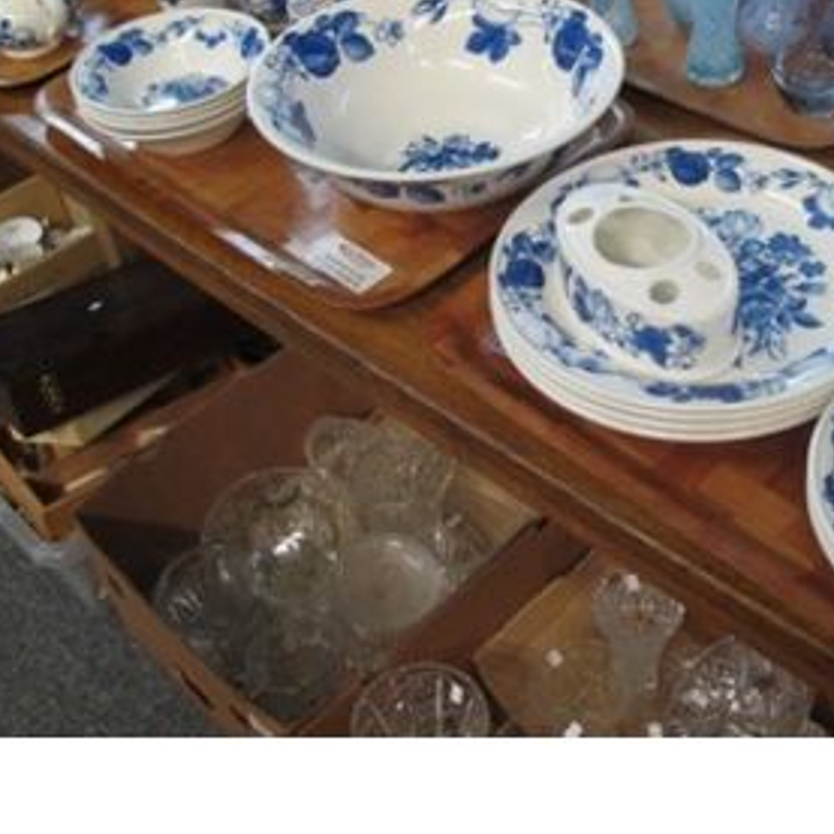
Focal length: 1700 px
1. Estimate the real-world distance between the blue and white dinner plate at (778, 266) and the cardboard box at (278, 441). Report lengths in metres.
0.71 m
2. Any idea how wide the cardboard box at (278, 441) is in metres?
0.48 m
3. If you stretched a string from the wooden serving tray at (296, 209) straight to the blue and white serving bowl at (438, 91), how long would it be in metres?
0.15 m
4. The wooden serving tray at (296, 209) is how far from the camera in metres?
1.34 m
